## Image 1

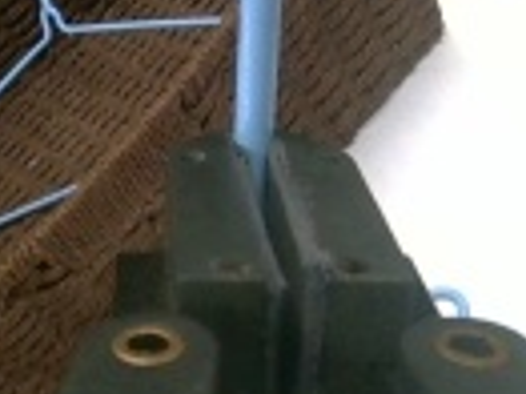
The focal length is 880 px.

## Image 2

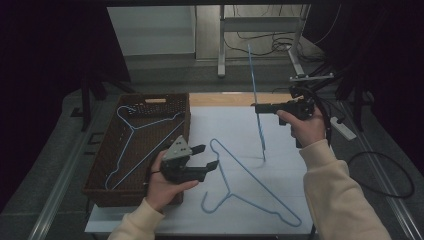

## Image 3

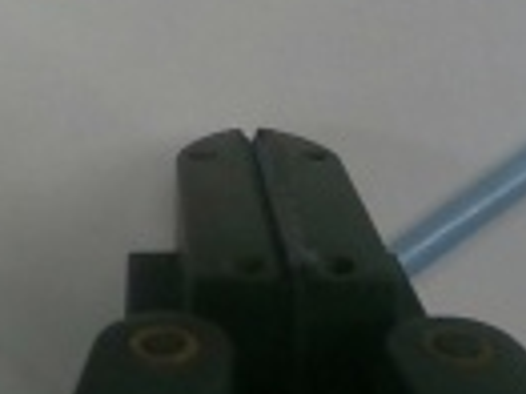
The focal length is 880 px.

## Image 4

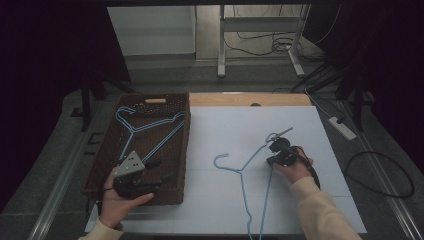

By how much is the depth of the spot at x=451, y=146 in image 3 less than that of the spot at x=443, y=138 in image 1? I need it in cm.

31.7 cm.

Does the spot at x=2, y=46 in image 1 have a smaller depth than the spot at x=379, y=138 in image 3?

No.

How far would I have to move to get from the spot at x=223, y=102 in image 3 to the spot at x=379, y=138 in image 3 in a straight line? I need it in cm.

2.1 cm.

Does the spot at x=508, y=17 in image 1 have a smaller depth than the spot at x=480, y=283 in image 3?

No.

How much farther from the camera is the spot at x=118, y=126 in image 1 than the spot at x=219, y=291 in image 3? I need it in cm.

45.9 cm.

